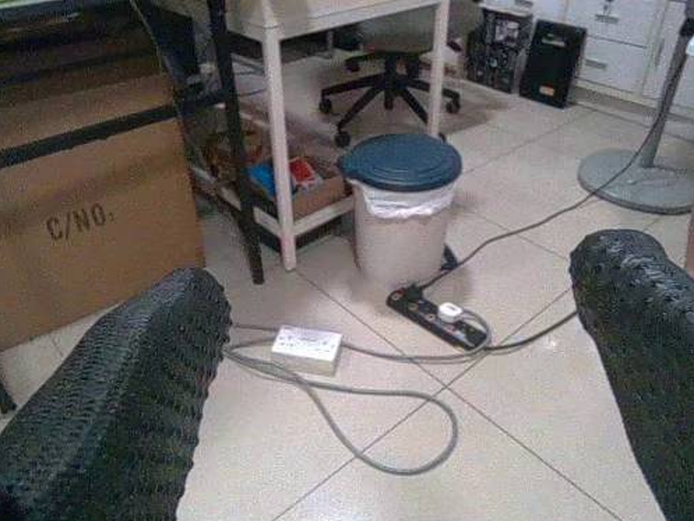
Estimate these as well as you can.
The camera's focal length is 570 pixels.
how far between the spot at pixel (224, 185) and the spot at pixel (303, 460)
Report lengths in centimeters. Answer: 79.0 cm
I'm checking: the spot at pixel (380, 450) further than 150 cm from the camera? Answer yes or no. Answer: No
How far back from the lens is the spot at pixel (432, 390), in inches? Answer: 44.7 in
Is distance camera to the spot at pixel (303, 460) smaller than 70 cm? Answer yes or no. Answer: No
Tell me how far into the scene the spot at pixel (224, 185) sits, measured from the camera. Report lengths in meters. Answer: 1.524 m
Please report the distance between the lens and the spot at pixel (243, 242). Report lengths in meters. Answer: 1.516 m
